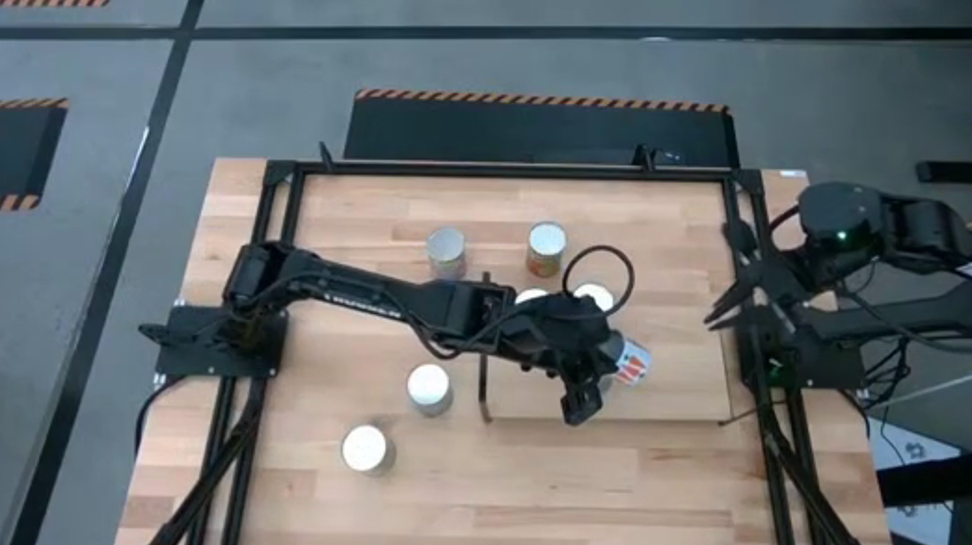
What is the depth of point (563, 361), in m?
0.732
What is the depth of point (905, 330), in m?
0.833
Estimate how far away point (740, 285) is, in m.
0.709
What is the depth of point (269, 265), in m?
0.707
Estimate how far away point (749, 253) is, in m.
0.727
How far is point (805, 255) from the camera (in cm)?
67.5
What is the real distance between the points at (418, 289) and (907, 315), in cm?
68.0
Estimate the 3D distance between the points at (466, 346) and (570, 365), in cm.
14.9
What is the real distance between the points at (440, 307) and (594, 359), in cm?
21.4
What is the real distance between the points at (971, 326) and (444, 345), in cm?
68.1
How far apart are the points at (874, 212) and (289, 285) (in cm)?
61.6
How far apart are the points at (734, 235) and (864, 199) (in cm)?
15.0
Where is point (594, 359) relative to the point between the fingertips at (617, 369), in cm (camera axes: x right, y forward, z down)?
-4.0, -6.0, -2.2
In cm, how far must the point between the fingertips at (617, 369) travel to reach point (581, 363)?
9.3
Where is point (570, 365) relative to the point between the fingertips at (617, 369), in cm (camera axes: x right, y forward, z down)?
-7.1, -6.8, -1.6
